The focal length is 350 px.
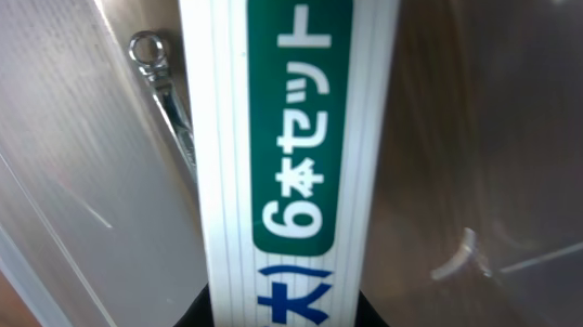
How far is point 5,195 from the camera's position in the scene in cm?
19.5

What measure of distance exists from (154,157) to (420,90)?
0.479 feet

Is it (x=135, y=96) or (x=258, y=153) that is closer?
(x=258, y=153)

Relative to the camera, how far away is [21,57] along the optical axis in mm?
167

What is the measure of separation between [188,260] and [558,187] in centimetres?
22.3

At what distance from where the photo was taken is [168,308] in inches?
9.05

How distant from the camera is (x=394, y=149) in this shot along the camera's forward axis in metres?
0.194

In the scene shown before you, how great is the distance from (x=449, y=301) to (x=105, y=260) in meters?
0.222

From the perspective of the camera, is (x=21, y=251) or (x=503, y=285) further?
(x=503, y=285)

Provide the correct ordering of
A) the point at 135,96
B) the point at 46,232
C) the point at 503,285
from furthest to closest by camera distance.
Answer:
the point at 503,285 > the point at 46,232 > the point at 135,96

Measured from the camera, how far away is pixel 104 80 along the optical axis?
0.173 m

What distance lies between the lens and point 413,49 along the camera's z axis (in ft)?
0.570

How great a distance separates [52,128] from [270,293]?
0.177 meters

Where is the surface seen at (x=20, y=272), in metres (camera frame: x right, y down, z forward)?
(-0.171, 0.069, 0.215)

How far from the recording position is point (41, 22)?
161mm

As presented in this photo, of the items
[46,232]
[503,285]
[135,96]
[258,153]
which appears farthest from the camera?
[503,285]

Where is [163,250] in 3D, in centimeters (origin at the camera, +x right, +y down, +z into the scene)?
(-7.8, 5.3, 21.3)

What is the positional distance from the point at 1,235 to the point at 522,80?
30.7cm

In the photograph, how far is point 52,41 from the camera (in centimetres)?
16.5

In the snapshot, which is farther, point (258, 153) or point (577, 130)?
point (577, 130)

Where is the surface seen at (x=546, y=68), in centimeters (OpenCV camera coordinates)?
(13.0, -4.8, 18.2)

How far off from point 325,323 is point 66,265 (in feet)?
0.701

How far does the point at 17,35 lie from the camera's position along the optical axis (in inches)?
6.40
